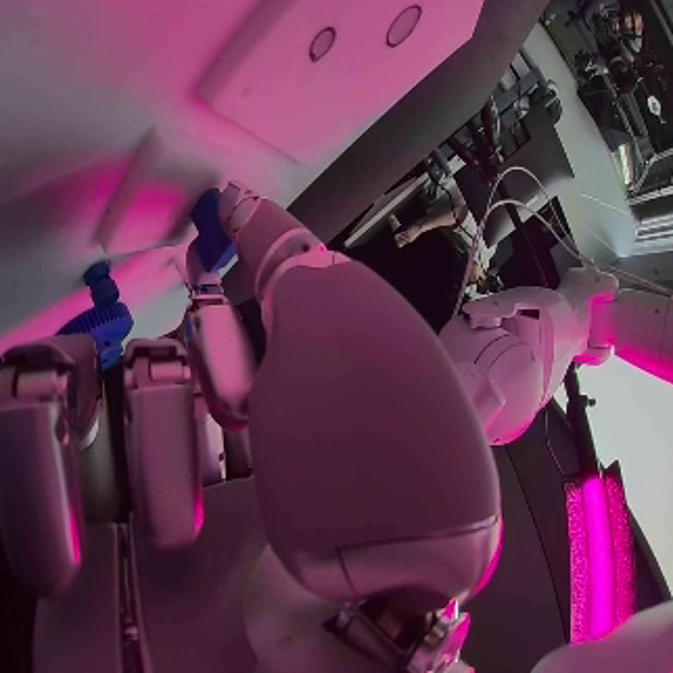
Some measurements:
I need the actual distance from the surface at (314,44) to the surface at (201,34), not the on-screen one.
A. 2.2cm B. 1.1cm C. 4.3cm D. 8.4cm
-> C
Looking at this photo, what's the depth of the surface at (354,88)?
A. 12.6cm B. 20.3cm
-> A
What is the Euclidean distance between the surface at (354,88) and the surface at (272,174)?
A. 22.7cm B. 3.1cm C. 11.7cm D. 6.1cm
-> D
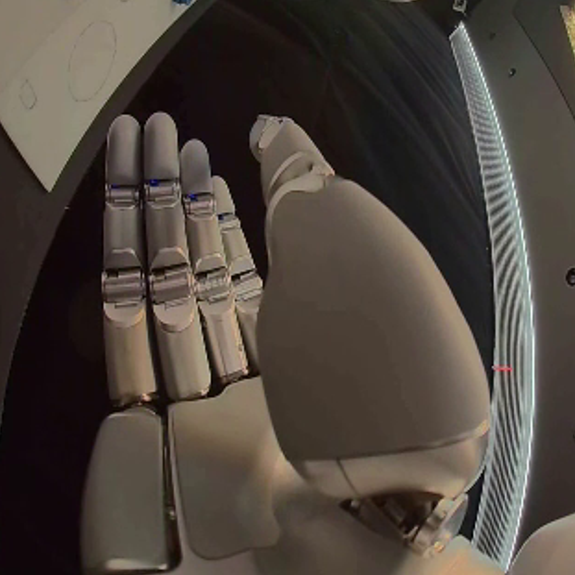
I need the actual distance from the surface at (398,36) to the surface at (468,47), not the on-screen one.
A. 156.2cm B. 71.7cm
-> A
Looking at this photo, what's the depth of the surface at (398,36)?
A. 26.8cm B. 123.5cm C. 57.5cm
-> B
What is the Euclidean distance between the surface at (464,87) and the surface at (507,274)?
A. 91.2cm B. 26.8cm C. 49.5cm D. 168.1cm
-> D
